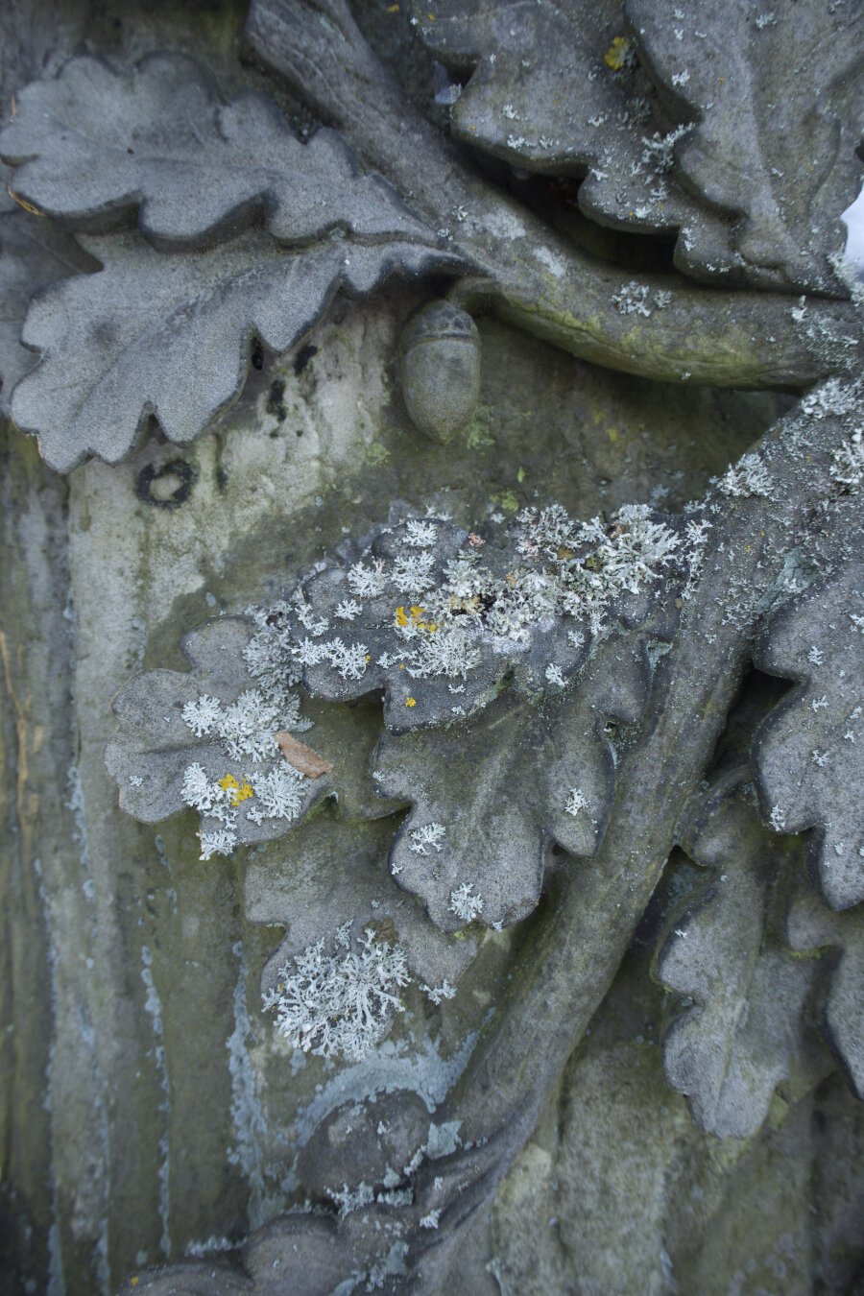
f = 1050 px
[request] Quick one: depth of the stone acorn near 441,369, in m? Roughly is fine.
[reply] 0.24 m.
[request] Depth estimate for the carved stone oak leaf near 179,332, please. (Unit: m) Roughly is fine.
[reply] 0.23 m.
[request] how far is the stone acorn near 441,369 from the carved stone oak leaf near 179,332 in real life
(Unit: m) Roughly is fine.
[reply] 0.06 m.
[request] Find the distance between the spot at 767,890 and the camera. (Unit: m) Roughly is fine.
[reply] 0.24 m.
[request] Looking at this photo, what's the depth of the spot at 390,603, in m? Roughly is fine.
[reply] 0.23 m.
[request] please estimate depth for the spot at 666,425
(Unit: m) Roughly is fine.
[reply] 0.27 m.
[request] Can you estimate how far the spot at 390,603 is from the spot at 666,425, in m? Roughly is fine.
[reply] 0.09 m.
